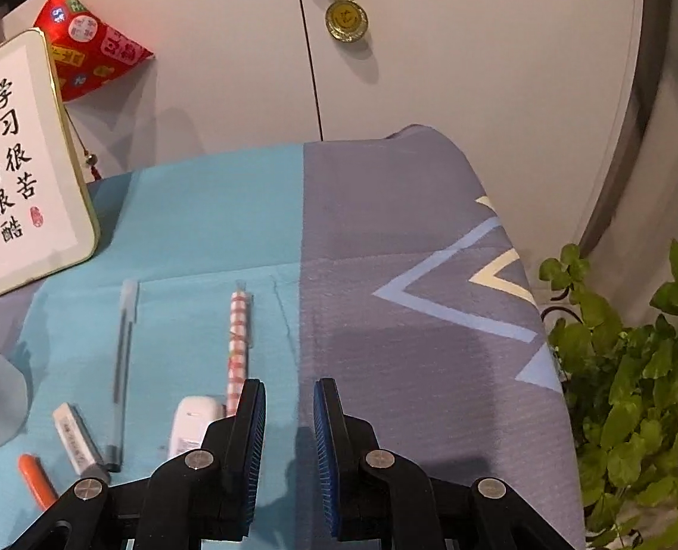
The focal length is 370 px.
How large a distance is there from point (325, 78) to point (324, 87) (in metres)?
0.014

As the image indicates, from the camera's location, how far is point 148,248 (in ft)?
0.932

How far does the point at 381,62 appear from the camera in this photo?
0.459m

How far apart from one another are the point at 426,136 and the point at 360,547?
39.0 centimetres

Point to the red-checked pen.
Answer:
(238, 347)

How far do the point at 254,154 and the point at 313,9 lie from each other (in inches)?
9.44

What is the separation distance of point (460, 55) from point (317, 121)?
0.801 feet

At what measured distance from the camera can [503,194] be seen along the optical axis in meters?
0.612

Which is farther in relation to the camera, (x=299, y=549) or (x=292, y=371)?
(x=292, y=371)

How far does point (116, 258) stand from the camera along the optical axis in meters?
0.280

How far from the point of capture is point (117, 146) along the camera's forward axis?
1.792 ft

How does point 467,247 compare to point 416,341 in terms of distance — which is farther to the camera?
point 467,247

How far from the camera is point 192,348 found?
0.216m

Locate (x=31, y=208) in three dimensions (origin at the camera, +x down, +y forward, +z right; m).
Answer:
(-0.067, 0.245, -0.278)

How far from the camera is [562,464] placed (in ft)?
0.500

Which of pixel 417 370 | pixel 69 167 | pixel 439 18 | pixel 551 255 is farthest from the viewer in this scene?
pixel 551 255

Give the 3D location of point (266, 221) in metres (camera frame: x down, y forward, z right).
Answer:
(-0.044, 0.293, -0.058)

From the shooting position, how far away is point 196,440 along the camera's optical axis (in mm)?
159
